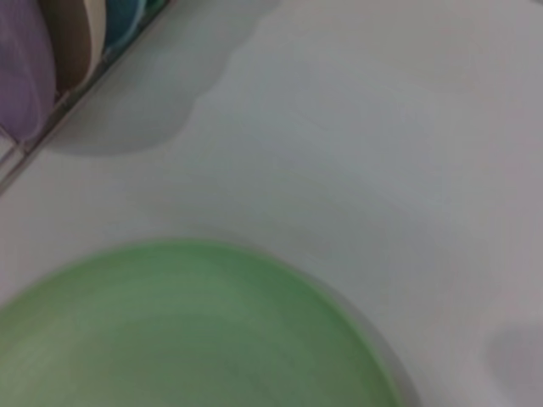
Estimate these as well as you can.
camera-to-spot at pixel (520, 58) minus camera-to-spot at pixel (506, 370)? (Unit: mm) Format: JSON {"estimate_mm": 71}
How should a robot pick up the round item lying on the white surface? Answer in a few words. Grip it gently by the rim.
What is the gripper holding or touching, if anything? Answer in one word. Nothing
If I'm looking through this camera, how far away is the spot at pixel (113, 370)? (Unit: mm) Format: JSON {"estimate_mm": 243}
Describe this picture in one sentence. A round green plate or shallow dish lies on a white surface, with several colored dishes standing in a wire rack at the upper left.
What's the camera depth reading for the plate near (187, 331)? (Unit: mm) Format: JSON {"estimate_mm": 248}
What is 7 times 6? Seven times six is 42.
